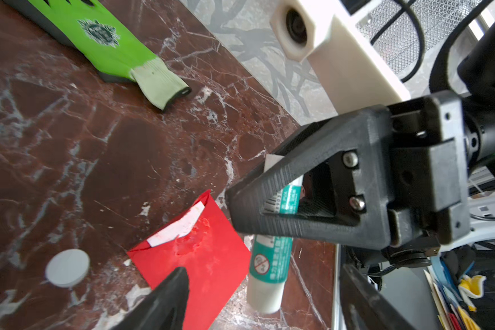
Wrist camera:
Q: In this image, how far are the gripper's fingertips from the glue stick, in centimeters? Tell me briefly.
A: Around 0.9 cm to the glue stick.
Q: For alignment with the loose white cap, is a rightward move of the end effector required? (Y/N)
A: N
Q: Robot, how far forward along the gripper's axis is the loose white cap from your fingertips, in centimeters? Tell me briefly.
A: About 3.7 cm, forward only.
